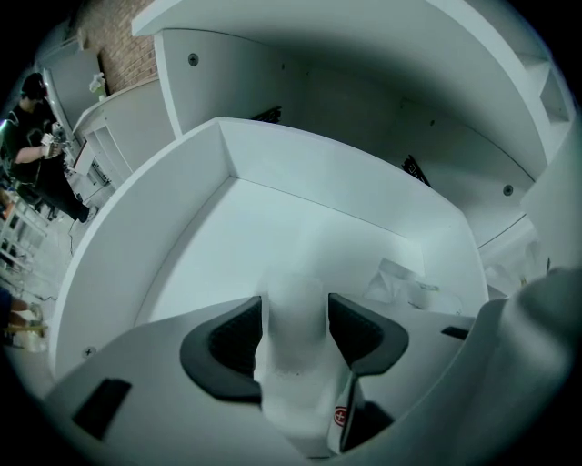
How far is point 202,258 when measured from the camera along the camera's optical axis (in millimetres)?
126

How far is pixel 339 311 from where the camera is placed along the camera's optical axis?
74mm

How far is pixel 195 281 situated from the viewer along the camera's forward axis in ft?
0.376

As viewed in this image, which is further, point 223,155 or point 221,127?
point 223,155

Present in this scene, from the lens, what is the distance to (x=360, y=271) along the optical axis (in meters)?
0.135

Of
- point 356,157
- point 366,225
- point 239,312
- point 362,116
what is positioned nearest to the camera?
point 239,312

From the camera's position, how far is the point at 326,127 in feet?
1.185

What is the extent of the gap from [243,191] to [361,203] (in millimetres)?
150

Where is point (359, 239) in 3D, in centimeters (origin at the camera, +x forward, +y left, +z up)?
(15.4, -8.1, -1.0)

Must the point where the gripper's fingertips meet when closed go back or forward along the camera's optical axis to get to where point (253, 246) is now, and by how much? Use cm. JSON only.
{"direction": "forward", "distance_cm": 2.8}

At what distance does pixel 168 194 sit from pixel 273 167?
11.8 cm

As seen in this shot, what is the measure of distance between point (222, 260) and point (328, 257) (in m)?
0.109

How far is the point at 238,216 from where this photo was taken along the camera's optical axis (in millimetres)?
153

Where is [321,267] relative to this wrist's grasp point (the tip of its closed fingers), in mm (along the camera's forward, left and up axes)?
(25, -22, 18)

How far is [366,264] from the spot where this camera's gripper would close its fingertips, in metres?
0.083

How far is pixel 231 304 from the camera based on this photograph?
0.072 meters

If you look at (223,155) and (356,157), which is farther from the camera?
(223,155)

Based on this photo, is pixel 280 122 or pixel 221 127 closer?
pixel 221 127

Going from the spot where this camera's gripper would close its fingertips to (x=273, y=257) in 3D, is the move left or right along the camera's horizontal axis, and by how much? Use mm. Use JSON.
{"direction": "left", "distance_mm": 27}

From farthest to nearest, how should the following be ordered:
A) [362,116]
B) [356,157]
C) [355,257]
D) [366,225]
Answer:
[362,116] → [366,225] → [355,257] → [356,157]

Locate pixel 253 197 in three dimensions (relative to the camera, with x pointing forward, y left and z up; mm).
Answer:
(168, 49, 44)

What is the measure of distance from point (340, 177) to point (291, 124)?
33.8 centimetres

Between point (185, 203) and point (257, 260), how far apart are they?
104 mm

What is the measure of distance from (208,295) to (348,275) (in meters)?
0.139

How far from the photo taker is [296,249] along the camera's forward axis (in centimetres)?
14.0

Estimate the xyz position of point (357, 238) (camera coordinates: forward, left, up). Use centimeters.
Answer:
(15.4, -7.8, -0.9)

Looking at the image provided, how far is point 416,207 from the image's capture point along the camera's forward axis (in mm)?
132
